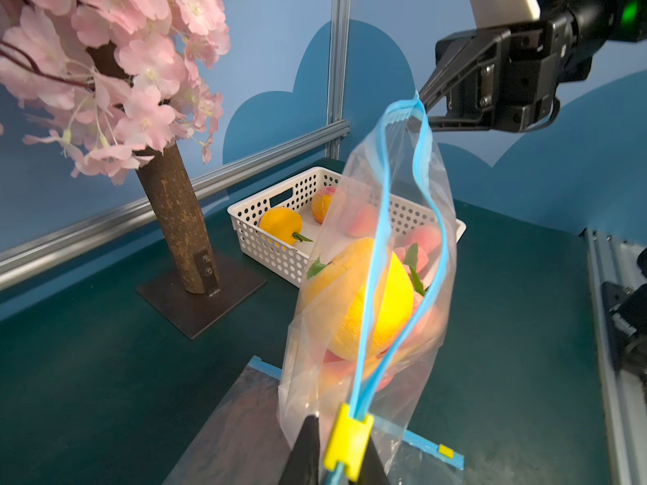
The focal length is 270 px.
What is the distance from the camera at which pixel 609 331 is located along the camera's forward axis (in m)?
0.385

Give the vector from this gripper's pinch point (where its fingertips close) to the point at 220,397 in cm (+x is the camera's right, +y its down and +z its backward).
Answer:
(-11.9, 10.7, -20.9)

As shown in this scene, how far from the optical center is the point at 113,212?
447 mm

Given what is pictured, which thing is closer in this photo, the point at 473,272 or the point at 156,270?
the point at 156,270

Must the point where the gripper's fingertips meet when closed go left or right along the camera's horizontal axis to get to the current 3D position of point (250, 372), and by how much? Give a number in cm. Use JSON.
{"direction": "left", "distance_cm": 9.2}

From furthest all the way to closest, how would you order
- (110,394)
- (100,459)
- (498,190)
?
(498,190), (110,394), (100,459)

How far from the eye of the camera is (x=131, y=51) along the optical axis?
8.33 inches

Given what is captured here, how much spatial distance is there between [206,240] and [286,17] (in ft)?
1.614

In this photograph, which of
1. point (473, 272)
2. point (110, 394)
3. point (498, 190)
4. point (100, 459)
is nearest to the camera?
point (100, 459)

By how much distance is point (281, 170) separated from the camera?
71.5 centimetres

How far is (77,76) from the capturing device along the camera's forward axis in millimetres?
204

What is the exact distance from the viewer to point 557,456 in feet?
0.880

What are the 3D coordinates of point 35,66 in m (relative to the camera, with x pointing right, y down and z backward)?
(-0.187, -0.107, -0.193)

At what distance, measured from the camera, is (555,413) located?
0.990ft

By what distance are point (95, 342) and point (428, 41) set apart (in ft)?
2.643

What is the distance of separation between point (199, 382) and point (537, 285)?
556mm

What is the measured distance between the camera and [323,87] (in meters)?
0.759

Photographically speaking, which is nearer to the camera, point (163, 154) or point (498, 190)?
point (163, 154)

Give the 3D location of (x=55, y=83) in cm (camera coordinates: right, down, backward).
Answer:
(-17.9, -9.9, -19.7)

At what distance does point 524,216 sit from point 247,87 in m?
0.697

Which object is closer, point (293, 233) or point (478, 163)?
point (293, 233)

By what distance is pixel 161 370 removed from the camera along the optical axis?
0.320m

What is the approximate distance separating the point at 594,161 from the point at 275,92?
69.4 cm

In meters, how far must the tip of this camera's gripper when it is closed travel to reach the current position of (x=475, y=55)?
0.254

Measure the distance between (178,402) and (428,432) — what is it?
27.7cm

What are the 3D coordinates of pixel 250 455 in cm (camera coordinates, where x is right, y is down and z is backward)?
(-7.2, 19.8, -25.9)

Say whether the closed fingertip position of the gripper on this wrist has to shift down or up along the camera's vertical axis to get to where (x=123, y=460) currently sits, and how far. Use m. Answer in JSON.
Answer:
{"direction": "down", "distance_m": 0.138}
